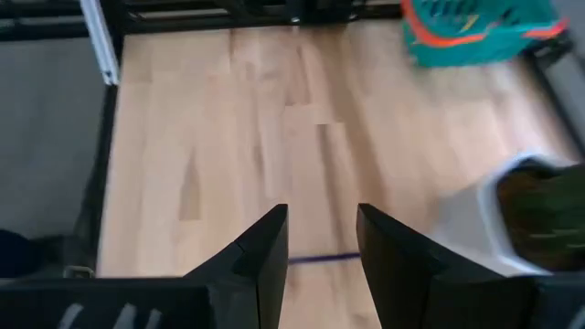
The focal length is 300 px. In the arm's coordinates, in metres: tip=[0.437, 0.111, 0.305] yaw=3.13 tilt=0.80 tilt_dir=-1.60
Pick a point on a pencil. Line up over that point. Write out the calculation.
Pencil: pixel (321, 259)
Going straight down, the gripper lands at: (302, 278)
Error right in the image ~ 0.025 m
Error up in the image ~ 0.025 m
Image right, in the arm's axes = (cos(yaw), sin(yaw)) = (cos(3.13), sin(3.13)) = (-1.000, 0.012)
Image up, in the arm's axes = (-sin(yaw), cos(yaw)) = (-0.012, -1.000)
Move = error right * image right + error up * image up = 0.025 * (-1.000, 0.012) + 0.025 * (-0.012, -1.000) = (-0.025, -0.025) m
Goal = tip + move = (0.437, 0.111) + (-0.025, -0.025) = (0.412, 0.086) m
Distance to move = sqrt((-0.025)**2 + (-0.025)**2) = 0.035 m
Lined up before moving (within 0.02 m)? 0.035 >= 0.02, so no
